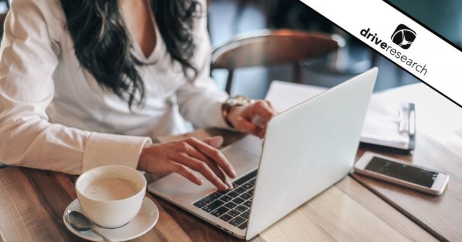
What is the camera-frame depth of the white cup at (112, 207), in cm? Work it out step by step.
Opposite edges: (75, 186), (146, 186)
Actual size parallel to the image plane ~ 11.9 cm
Apparent size = 146 - 75 = 71 px
Focal length ~ 500 px
Depth = focal length * actual size / apparent size = 500 * 11.9 / 71 = 83.8 cm
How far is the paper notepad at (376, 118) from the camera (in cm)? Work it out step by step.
Opposite edges: (265, 97), (415, 124)
Actual size parallel to the image plane ~ 40.5 cm
Apparent size = sqrt((415 - 265)**2 + (124 - 97)**2) = 152 px
Depth = focal length * actual size / apparent size = 500 * 40.5 / 152 = 133.2 cm
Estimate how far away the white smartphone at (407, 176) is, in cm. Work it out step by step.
Opposite edges: (357, 160), (446, 186)
Actual size parallel to the image plane ~ 20.3 cm
Apparent size = sqrt((446 - 357)**2 + (186 - 160)**2) = 93 px
Depth = focal length * actual size / apparent size = 500 * 20.3 / 93 = 109.1 cm
